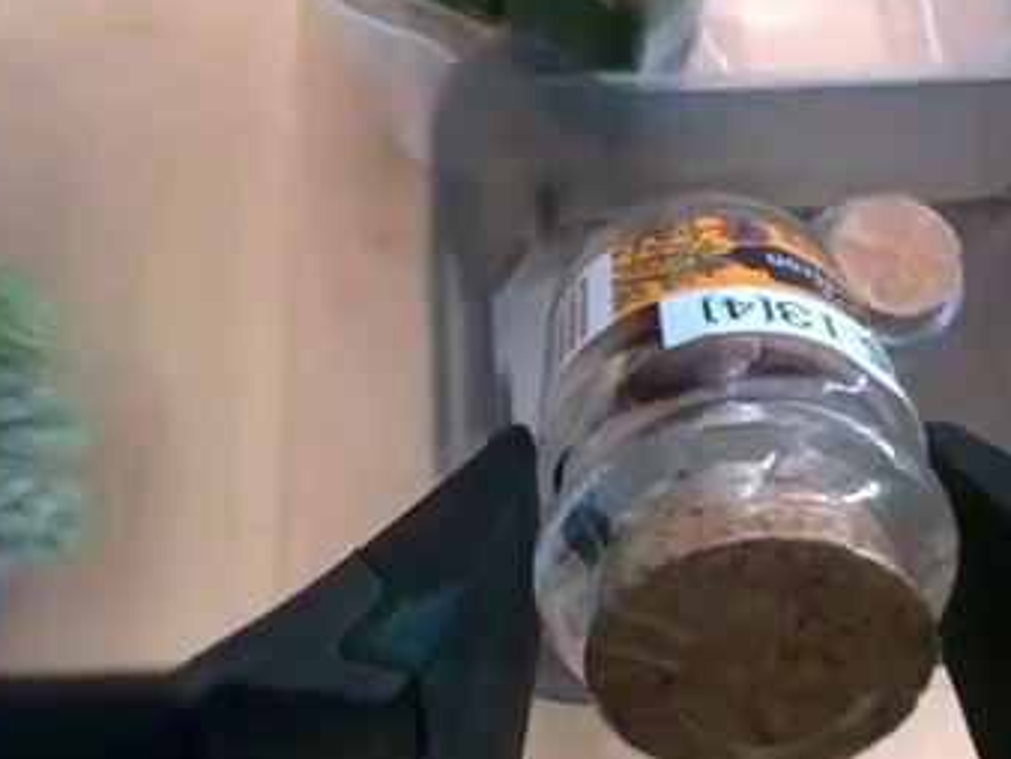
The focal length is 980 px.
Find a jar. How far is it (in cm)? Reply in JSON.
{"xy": [746, 542], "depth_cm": 7.6}
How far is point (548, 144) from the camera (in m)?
0.243
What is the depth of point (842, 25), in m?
0.325
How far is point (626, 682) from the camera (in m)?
0.082
